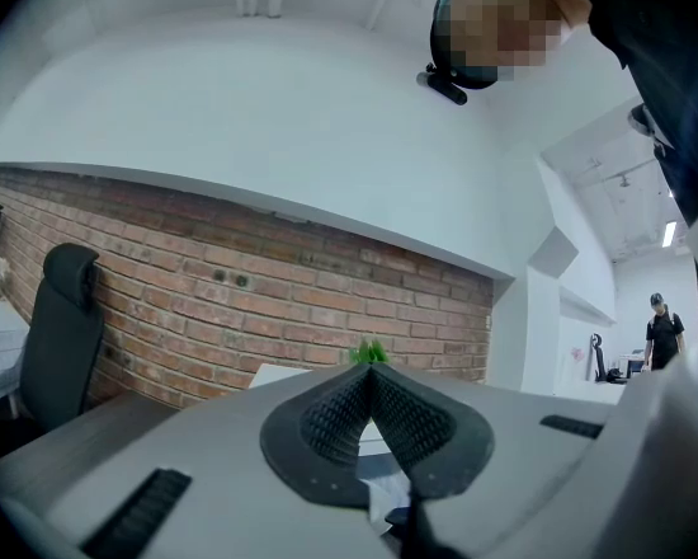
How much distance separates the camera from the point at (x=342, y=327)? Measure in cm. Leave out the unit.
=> 61
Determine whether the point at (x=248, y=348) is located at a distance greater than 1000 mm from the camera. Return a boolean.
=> false
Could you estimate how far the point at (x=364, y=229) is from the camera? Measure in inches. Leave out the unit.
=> 22
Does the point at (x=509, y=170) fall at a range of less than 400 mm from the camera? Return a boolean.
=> false
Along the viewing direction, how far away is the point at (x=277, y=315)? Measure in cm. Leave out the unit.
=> 56
